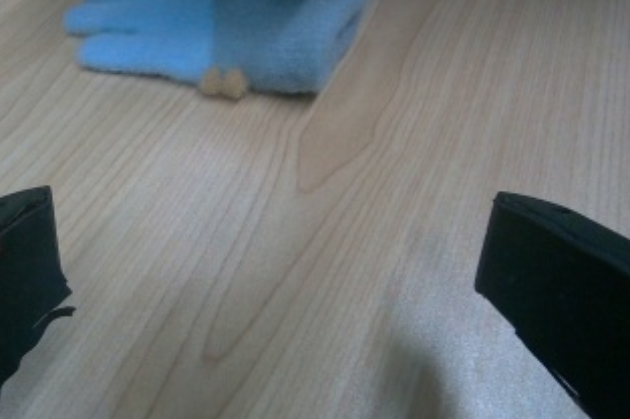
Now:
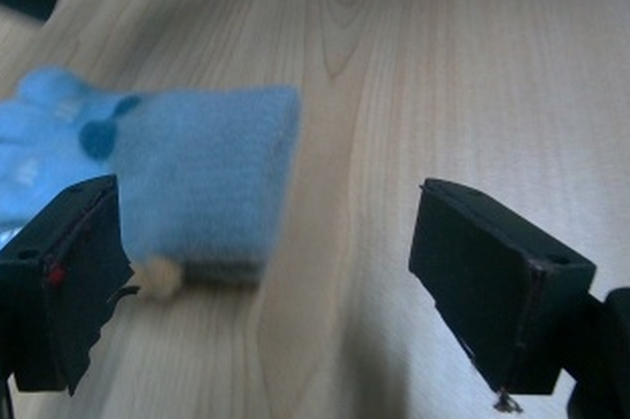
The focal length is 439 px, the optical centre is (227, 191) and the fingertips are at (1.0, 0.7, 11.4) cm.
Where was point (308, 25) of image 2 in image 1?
out of view
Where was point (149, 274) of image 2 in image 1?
[224, 81]
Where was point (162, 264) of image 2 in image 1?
[236, 75]
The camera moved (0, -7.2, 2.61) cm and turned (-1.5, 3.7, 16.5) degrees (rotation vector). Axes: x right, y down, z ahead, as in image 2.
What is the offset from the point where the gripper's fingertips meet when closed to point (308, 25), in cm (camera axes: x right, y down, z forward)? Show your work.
Same point in image 1: out of view, so can't triangulate
Estimated depth: about 19.9 cm
Right of the camera = (x - centre x) * depth / focal length = (308 - 227) * 19.9 / 439 = 3.7 cm
Down from the camera = (y - centre y) * depth / focal length = (25 - 191) * 19.9 / 439 = -7.5 cm
Offset = (right, down, depth) - fingertips = (3.7, -7.5, 19.9) - (1.0, 0.7, 11.4) = (2.7, -8.2, 8.5) cm
If I closed now, would that point be between the fingertips? no
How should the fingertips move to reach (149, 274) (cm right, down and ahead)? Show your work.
Same point in image 1: (224, 81)
Lens distortion: small
Without the rotation = (224, 81) rotated by (1.5, -3.7, -16.5) degrees = (163, 78)
Disparity in y = 78 - 274 = -196 px
Pixels from centre = 78 - 191 = -113 px
Depth = (focal length * move down - pixels from centre * move ahead) / disparity = (439 * (-7.2) - (-113) * 2.61) / (-196) = (-3160.8 - (-294.93)) / (-196) = -2865.87 / (-196) = 14.6 cm
Right of the camera = (x - centre x) * depth / focal length = (149 - 227) * 14.6 / 439 = -2.6 cm
Down from the camera = (y - centre y) * depth / focal length = (274 - 191) * 14.6 / 439 = 2.8 cm
Offset = (right, down, depth) - fingertips = (-2.6, 2.8, 14.6) - (1.0, 0.7, 11.4) = (-3.6, 2.1, 3.2) cm
If I closed now, would that point be between the fingertips? no
